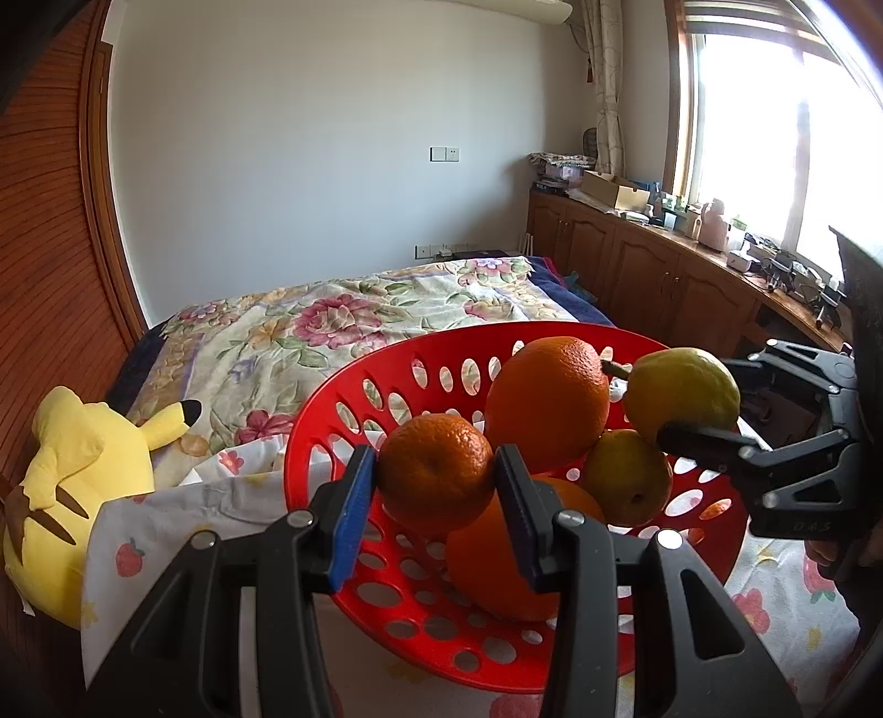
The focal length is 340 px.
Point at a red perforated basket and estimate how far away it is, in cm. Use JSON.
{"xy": [354, 420], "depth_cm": 19.6}
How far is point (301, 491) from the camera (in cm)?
12.0
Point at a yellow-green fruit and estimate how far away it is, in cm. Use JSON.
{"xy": [629, 478], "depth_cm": 15.3}
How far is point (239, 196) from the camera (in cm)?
140.8
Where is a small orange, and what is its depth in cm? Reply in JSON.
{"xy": [436, 475], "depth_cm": 10.8}
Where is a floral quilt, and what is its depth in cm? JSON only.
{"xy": [342, 326], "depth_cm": 93.8}
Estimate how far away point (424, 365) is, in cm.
23.5
